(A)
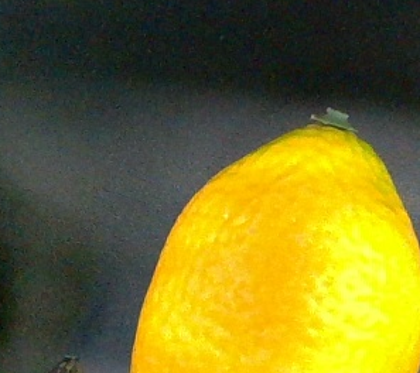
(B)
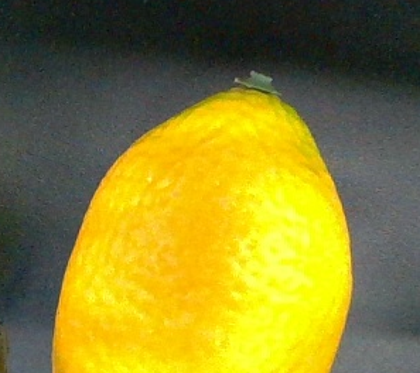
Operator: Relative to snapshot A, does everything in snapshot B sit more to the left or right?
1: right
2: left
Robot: 2
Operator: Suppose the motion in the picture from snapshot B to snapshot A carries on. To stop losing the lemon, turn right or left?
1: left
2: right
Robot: 2
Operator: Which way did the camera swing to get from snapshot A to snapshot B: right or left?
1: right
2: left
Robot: 1
